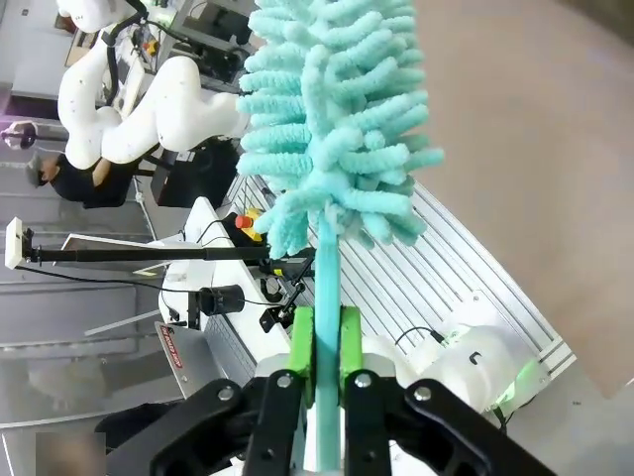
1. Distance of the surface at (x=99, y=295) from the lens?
Close to 297.5 cm.
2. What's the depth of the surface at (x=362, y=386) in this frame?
Looks like 10.0 cm.
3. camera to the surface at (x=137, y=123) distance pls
Depth: 77.4 cm.
